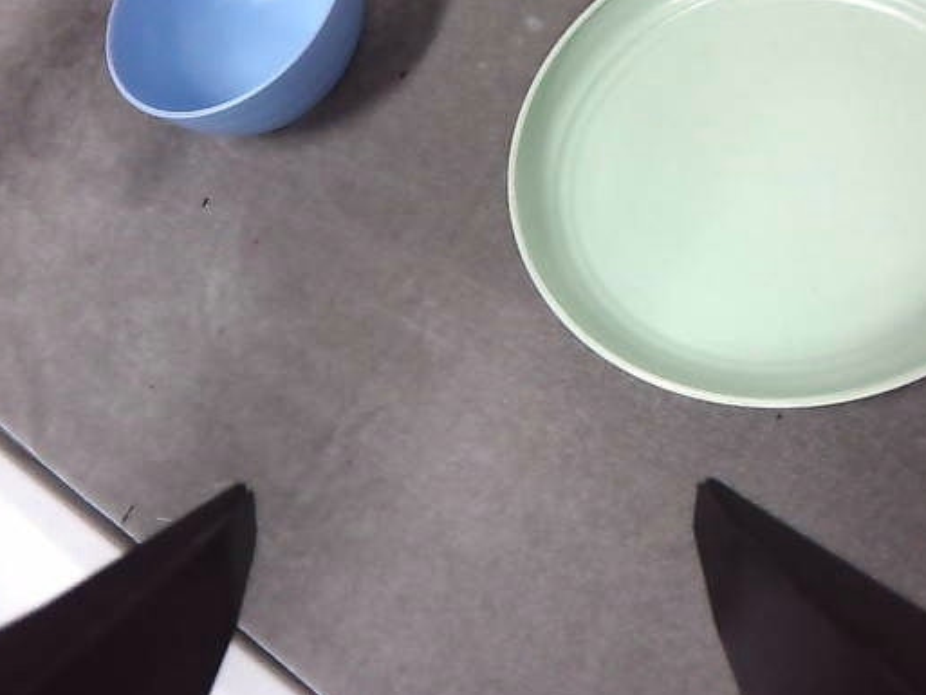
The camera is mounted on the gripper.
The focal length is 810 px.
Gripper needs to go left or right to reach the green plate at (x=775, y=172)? Right.
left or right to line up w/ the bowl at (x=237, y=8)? Left.
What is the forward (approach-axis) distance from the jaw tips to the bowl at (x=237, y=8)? 374 mm.
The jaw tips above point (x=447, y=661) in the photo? Yes.
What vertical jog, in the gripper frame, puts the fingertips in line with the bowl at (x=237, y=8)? Up by 66 mm.
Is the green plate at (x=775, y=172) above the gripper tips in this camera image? Yes.
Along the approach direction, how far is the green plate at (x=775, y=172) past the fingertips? 215 mm.
